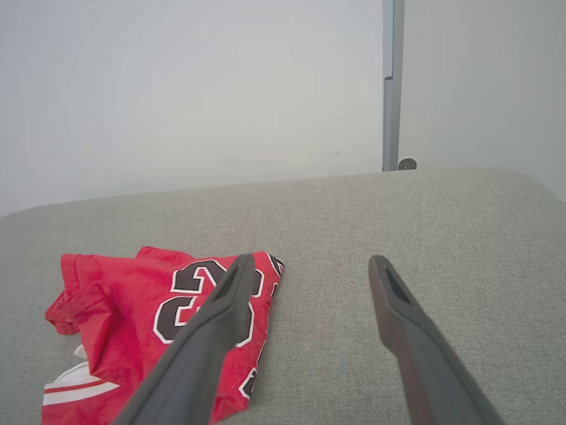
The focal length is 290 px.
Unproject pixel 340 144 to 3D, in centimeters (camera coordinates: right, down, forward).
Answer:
(13.3, -15.7, 66.1)

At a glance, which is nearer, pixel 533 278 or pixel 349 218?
pixel 533 278

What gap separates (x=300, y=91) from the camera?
0.607 m

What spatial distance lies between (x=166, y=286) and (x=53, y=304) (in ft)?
0.485

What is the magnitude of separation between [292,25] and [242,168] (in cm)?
33.7

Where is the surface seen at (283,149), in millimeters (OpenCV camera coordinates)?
(1, -151, 692)

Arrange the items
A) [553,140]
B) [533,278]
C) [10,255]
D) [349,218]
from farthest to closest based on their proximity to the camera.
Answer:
[553,140]
[10,255]
[349,218]
[533,278]

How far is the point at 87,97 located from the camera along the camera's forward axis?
696mm

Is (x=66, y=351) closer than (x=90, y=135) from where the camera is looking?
Yes

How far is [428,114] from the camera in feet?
2.183

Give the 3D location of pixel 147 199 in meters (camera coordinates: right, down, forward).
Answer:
(-0.248, -0.023, 0.555)

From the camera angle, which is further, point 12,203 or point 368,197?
point 12,203

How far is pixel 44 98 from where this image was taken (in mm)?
716

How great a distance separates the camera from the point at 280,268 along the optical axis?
32.5 cm

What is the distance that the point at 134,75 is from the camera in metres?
0.647

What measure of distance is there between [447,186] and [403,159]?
1.132 feet

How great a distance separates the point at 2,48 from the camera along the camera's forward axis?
656mm

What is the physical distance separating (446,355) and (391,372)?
0.200 m

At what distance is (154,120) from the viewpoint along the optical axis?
70.1cm

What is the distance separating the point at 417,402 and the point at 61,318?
1.183ft

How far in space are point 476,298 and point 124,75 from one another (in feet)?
2.486

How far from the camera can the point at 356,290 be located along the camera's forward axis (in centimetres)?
29.4

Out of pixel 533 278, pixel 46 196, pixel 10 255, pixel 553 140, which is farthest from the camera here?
pixel 46 196
